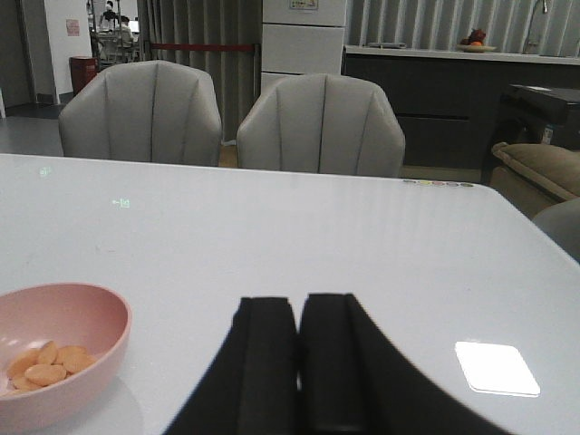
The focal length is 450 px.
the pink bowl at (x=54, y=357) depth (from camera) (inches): 14
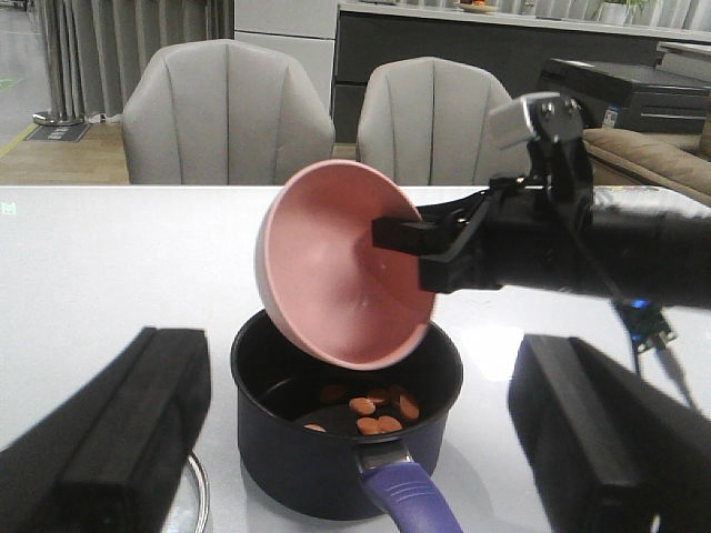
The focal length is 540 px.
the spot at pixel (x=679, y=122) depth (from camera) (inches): 76
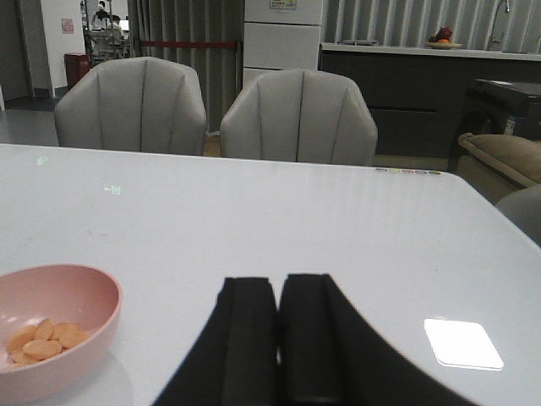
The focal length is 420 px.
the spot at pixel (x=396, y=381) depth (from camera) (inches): 3
